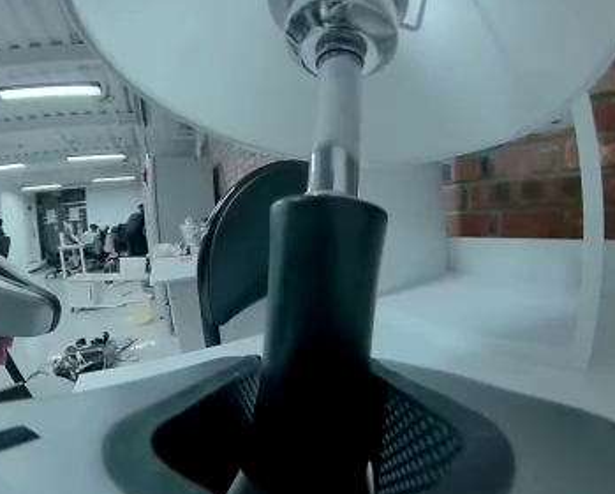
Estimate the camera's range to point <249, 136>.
15.1 centimeters.
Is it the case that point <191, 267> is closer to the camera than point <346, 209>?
No.
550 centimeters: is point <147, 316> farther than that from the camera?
No.
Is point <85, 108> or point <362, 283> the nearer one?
Point <362, 283>.
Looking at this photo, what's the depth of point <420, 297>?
37.0 centimeters.
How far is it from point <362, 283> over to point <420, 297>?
33.3 centimeters.
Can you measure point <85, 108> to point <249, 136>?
476.8 centimeters.
